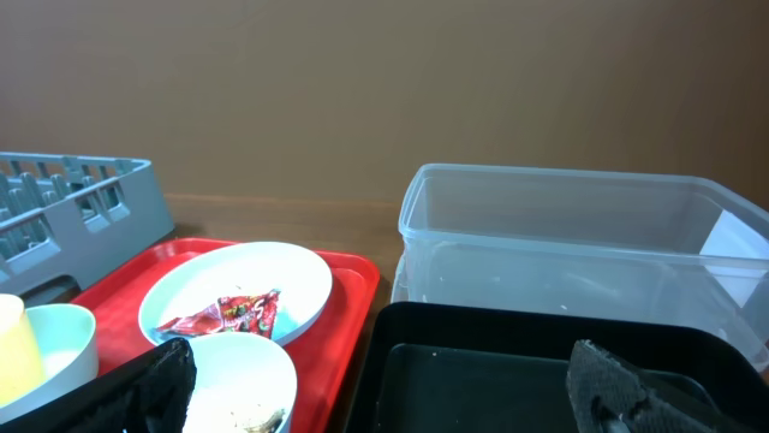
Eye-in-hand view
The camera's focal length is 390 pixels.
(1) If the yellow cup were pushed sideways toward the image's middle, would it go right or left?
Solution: Right.
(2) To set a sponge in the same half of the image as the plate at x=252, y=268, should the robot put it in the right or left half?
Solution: Left.
